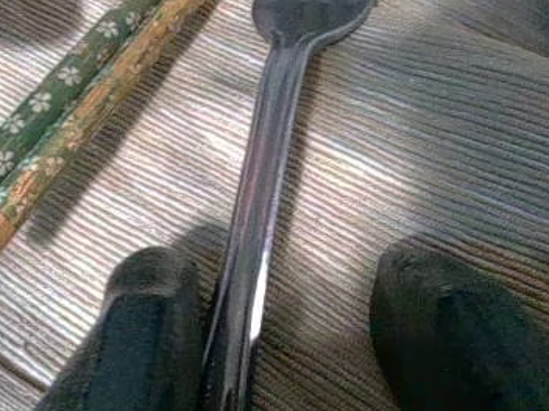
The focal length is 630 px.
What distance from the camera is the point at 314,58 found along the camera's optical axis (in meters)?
0.123

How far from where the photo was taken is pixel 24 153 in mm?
109

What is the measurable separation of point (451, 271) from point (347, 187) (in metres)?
0.025

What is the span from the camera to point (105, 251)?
0.364 ft

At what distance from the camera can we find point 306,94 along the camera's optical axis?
12.0 cm

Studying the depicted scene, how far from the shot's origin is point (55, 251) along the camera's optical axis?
11.2cm

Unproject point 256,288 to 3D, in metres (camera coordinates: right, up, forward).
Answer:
(-0.003, -0.014, 0.101)

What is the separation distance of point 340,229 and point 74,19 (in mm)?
78

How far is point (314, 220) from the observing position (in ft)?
0.358

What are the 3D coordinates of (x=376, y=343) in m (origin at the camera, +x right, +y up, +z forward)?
(0.016, -0.022, 0.098)

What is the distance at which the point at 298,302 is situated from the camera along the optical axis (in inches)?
4.05

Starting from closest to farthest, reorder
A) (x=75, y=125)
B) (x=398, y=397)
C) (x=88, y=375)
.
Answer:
(x=88, y=375) < (x=398, y=397) < (x=75, y=125)

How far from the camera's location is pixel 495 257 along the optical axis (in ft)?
0.333

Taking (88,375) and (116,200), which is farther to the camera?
(116,200)

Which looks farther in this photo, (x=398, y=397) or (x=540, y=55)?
(x=540, y=55)

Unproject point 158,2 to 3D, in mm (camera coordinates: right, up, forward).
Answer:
(-24, 41, 126)

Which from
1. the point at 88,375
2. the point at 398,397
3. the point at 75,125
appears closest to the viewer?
the point at 88,375

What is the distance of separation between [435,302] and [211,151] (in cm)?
5.3

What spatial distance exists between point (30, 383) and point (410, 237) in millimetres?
68

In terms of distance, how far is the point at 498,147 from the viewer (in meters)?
0.110

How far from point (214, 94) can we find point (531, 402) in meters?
0.083

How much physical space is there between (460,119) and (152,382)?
0.249ft

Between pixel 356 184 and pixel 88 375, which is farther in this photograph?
pixel 356 184
